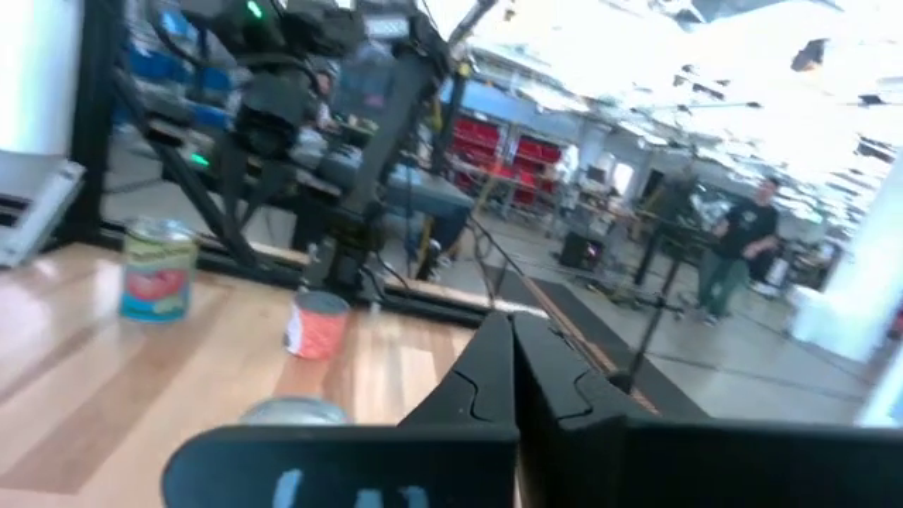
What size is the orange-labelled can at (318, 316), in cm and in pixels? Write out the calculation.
Actual span ≈ 7.9 cm
Edge pixels: (309, 359), (324, 293)
Span in pixels = √((324 − 309)² + (359 − 293)²) = 68 px
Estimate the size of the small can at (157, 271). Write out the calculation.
Actual span ≈ 10.9 cm
Edge pixels: (153, 320), (163, 220)
Span in pixels = √((163 − 153)² + (320 − 220)²) = 100 px
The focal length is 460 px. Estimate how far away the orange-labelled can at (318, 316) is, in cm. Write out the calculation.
Depth = focal length × actual span ÷ span in pixels = 460 × 7.9 ÷ 68 = 53.4 cm
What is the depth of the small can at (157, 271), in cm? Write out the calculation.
Depth = focal length × actual span ÷ span in pixels = 460 × 10.9 ÷ 100 = 50.1 cm
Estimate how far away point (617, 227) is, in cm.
466.9
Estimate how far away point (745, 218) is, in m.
4.27
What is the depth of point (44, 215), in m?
0.55
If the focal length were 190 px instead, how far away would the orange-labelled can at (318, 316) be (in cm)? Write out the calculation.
Depth = focal length × actual span ÷ span in pixels = 190 × 7.9 ÷ 68 = 22.1 cm
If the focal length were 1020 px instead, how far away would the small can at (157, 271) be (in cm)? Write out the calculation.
Depth = focal length × actual span ÷ span in pixels = 1020 × 10.9 ÷ 100 = 111.2 cm
